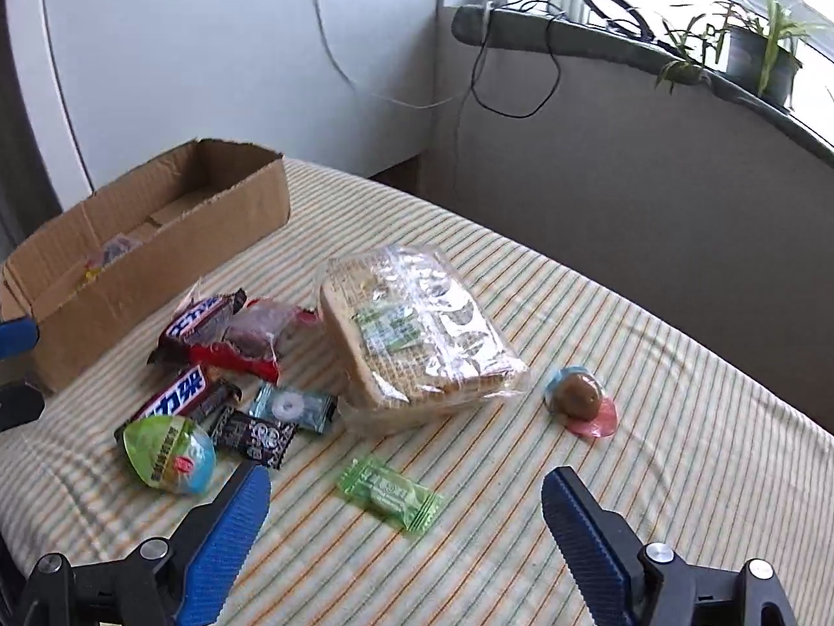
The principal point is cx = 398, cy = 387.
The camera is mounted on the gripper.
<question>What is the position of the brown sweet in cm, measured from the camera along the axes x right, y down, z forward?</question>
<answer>(10.0, 1.6, 20.7)</answer>
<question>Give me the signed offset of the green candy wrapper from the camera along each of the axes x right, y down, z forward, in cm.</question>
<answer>(-0.6, 6.3, 18.2)</answer>
